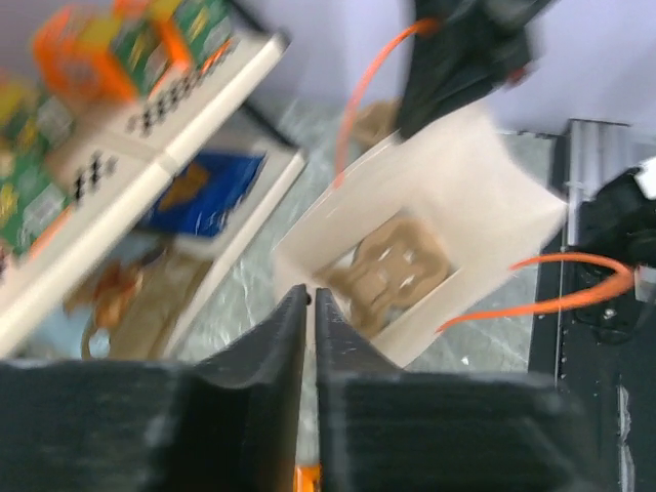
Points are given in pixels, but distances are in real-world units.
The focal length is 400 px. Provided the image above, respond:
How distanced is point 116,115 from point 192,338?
0.302 m

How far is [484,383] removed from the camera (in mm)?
33

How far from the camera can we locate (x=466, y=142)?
350 millimetres

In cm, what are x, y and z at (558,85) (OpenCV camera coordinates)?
(38.6, -27.2, 66.2)

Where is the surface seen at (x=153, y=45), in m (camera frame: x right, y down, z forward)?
(-0.208, -0.244, 0.477)

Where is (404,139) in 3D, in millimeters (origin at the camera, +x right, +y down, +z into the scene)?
(60, -84, 309)

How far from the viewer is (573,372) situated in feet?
1.558

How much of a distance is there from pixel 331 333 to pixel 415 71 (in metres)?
0.220

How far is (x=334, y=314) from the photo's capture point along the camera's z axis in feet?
0.370

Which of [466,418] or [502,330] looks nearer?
[466,418]

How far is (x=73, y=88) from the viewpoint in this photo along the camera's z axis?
0.497 m

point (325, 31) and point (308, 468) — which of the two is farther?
point (325, 31)

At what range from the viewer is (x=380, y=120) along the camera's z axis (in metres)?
0.706

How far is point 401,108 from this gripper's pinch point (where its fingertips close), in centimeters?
19.2

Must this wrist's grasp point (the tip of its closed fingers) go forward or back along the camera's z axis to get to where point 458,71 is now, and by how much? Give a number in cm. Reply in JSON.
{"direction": "forward", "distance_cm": 10.8}

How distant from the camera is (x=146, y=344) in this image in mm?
498

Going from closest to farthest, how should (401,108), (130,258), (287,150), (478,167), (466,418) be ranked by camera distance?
(466,418), (401,108), (478,167), (130,258), (287,150)

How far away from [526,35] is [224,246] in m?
0.473

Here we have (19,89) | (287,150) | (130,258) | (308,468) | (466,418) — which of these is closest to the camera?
(466,418)

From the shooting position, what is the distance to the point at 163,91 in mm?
490

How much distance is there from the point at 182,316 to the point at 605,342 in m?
0.540

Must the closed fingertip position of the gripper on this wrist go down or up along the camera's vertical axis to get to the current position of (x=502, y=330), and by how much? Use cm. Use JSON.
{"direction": "down", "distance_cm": 8.8}

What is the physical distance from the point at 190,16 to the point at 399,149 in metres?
0.319

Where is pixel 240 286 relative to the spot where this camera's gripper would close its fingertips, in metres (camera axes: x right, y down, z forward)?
(-0.122, 0.038, 0.444)

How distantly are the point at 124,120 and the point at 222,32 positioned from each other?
16.9 centimetres

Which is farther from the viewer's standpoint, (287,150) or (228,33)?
(287,150)

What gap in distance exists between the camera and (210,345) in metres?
0.547
